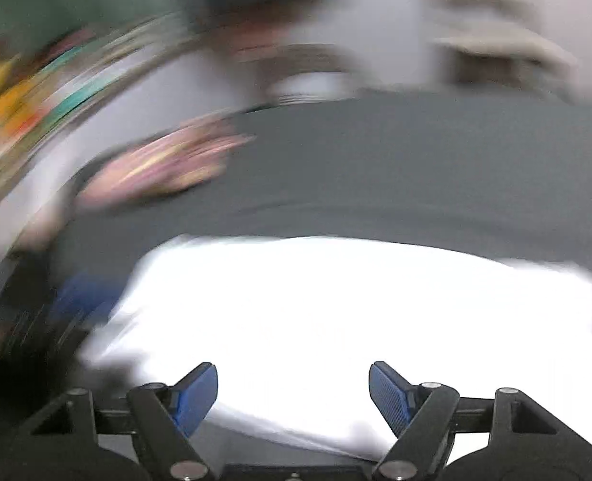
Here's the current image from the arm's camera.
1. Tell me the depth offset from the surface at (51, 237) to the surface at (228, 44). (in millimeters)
About 932 mm.
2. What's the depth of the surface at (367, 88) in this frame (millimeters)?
About 1647 mm.
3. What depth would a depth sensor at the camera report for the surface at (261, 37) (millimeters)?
About 1302 mm.
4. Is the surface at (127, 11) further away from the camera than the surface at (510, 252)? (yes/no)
Yes.
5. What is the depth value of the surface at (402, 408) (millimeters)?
About 92 mm.
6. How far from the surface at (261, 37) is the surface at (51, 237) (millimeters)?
About 1143 mm.
